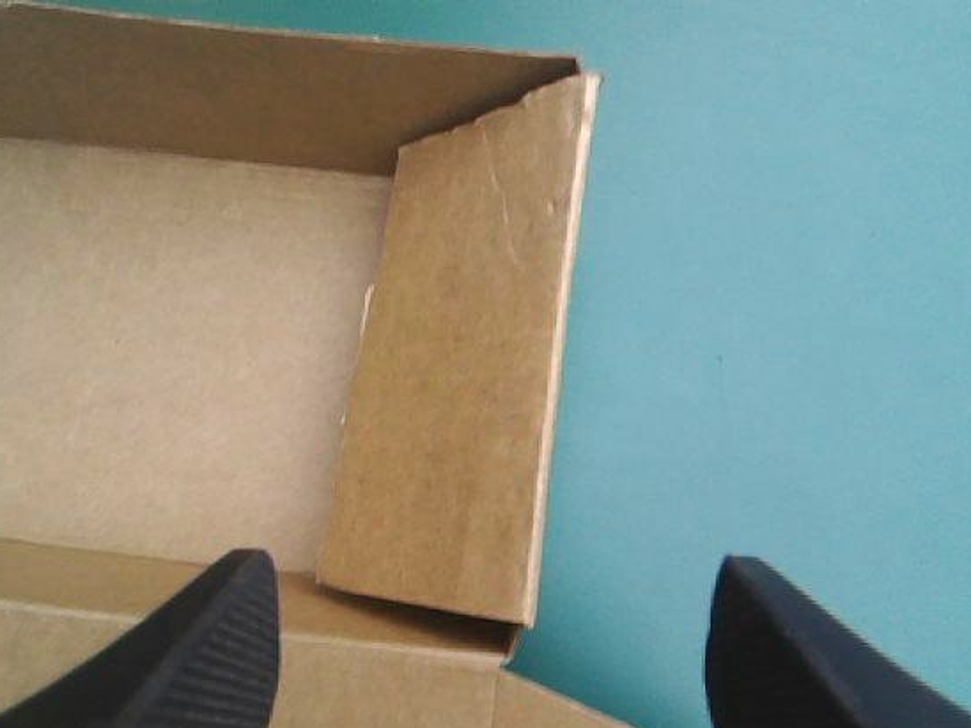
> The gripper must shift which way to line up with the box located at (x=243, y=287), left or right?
left
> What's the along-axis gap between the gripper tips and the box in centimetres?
26.2 centimeters
